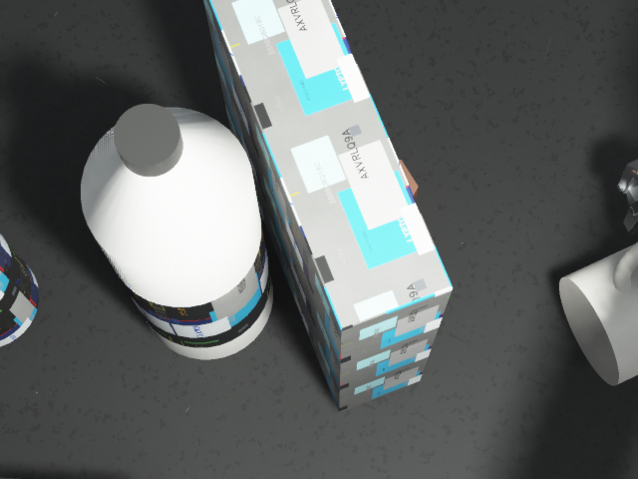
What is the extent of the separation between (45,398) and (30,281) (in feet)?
0.257

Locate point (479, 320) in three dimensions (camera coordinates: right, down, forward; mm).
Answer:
(107, 54, 908)

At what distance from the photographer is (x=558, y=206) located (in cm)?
92.9

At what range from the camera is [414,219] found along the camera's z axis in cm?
65.6

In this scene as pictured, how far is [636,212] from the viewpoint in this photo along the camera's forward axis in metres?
0.777

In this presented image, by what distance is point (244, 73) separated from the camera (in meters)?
0.677

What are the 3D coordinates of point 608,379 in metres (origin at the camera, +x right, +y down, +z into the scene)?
(0.179, 0.086, 0.840)

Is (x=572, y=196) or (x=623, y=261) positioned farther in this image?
(x=572, y=196)

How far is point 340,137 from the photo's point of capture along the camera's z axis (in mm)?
667

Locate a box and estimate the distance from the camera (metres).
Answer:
(331,194), 0.660 metres

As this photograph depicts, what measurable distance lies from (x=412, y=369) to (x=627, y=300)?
13.6cm

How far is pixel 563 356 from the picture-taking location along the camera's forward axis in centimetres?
90.1

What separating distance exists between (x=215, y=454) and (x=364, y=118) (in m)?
0.307

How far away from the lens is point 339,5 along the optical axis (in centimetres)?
97.1

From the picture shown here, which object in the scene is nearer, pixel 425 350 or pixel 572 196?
pixel 425 350

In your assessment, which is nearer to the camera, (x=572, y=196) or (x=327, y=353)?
(x=327, y=353)

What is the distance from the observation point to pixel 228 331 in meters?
0.839

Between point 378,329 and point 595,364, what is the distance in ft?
0.762
